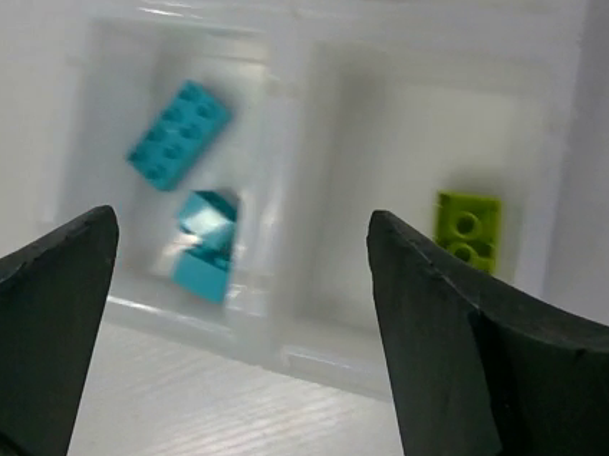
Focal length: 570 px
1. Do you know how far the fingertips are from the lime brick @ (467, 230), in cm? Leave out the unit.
17.4
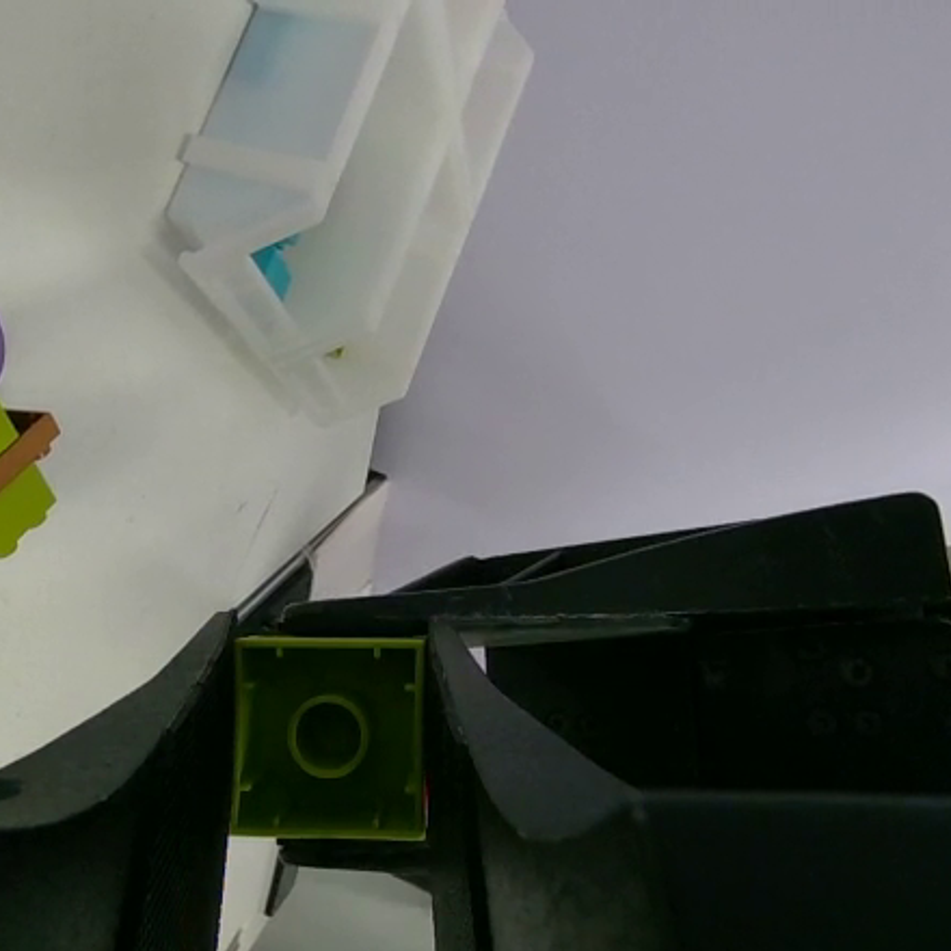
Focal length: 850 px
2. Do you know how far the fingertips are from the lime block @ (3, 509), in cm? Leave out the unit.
18.4
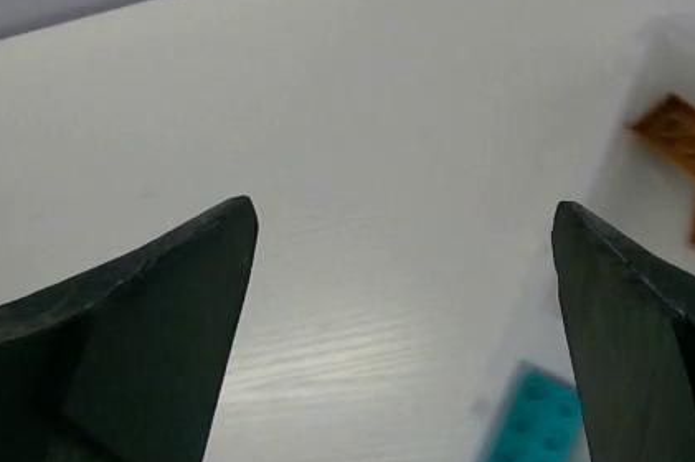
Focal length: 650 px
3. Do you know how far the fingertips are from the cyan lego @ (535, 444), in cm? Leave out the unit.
20.0
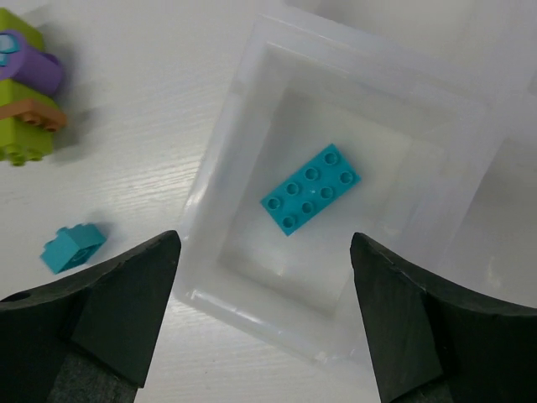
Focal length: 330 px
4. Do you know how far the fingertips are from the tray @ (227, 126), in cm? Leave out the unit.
6.3
